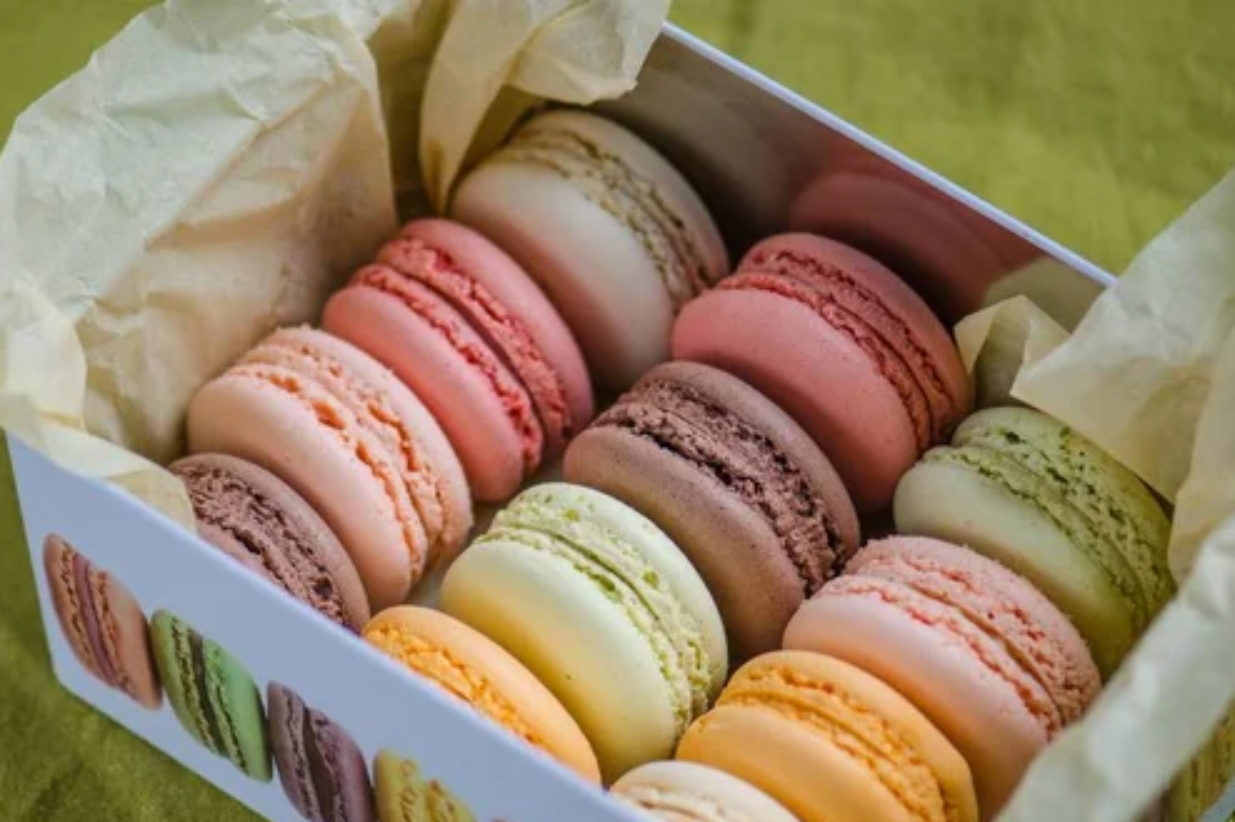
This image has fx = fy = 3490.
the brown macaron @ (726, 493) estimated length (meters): 0.043
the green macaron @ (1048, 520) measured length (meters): 0.043
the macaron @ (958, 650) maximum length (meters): 0.040
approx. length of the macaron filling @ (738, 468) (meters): 0.042
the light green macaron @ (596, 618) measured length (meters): 0.043
